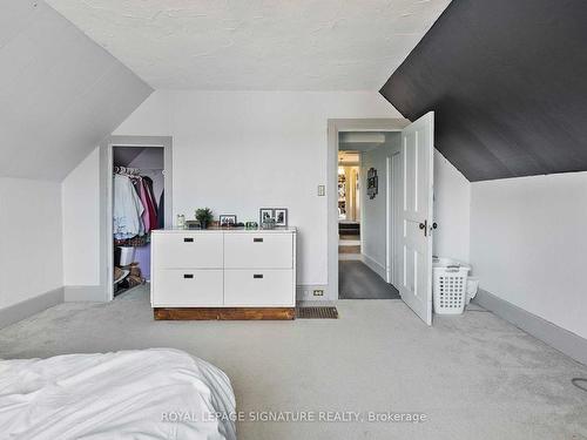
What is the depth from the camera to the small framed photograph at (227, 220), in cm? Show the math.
Opposite edges: (218, 220), (236, 220)
Real size across the line of sight ≈ 20.5 cm
Size in the image = 236 − 218 = 18 px
Focal length ≈ 360 px
Depth = focal length × real size ÷ size in the image = 360 × 20.5 ÷ 18 = 410.0 cm
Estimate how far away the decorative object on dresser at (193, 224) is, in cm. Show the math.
Opposite edges: (184, 225), (200, 225)
Real size across the line of sight ≈ 16.5 cm
Size in the image = 200 − 184 = 16 px
Depth = focal length × real size ÷ size in the image = 360 × 16.5 ÷ 16 = 371.2 cm
